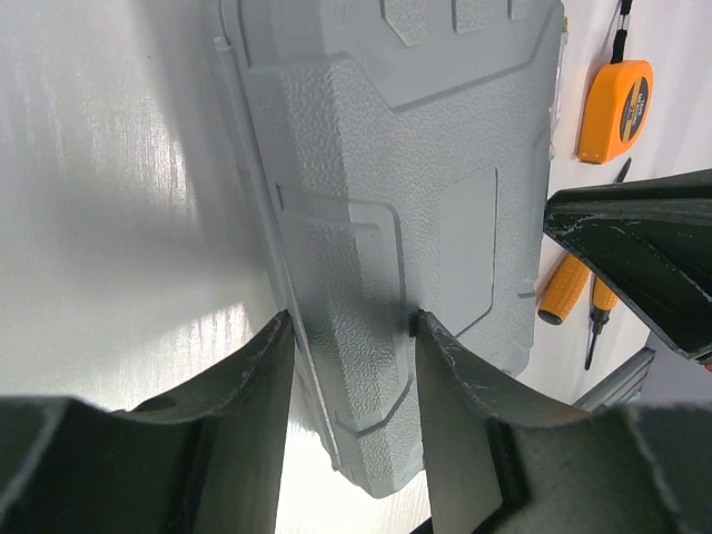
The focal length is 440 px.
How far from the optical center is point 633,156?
0.37m

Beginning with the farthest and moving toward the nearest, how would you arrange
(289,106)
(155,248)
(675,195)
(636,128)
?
(636,128) → (675,195) → (155,248) → (289,106)

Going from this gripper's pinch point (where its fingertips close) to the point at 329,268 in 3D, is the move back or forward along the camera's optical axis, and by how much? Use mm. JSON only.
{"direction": "back", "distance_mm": 29}

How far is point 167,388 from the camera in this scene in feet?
0.48

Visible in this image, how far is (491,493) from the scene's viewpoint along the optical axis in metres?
0.07

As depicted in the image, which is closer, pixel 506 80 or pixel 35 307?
pixel 35 307

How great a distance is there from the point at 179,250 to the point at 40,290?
0.04m

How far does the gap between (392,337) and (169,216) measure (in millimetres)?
78

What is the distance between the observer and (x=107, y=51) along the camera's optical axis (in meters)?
0.11

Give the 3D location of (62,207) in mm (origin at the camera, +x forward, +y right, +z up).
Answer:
(113, -75, 15)

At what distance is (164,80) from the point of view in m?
0.12

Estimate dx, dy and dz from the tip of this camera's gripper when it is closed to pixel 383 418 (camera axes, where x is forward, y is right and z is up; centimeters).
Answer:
(0.1, 1.2, -3.5)

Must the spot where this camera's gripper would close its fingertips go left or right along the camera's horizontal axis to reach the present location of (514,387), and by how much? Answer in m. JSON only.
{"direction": "right", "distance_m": 0.033}

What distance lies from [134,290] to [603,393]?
24.13 inches

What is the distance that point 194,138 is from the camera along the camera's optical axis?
0.13 metres

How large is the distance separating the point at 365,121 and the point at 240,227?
6.1cm

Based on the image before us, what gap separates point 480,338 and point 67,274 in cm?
14.7

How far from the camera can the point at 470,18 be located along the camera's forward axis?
0.13 metres

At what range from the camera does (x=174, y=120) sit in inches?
4.87

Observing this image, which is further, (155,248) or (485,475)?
(155,248)

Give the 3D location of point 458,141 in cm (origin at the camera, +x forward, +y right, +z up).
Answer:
(13.7, 3.2, 3.9)

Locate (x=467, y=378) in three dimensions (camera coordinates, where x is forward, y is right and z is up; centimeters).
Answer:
(8.9, 2.3, -2.3)

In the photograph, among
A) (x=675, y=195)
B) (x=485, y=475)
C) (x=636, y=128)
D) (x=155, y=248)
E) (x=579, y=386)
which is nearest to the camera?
(x=485, y=475)

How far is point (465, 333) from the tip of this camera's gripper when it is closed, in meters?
0.05

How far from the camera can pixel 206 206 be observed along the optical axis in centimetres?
13.8

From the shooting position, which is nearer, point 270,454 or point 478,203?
point 270,454
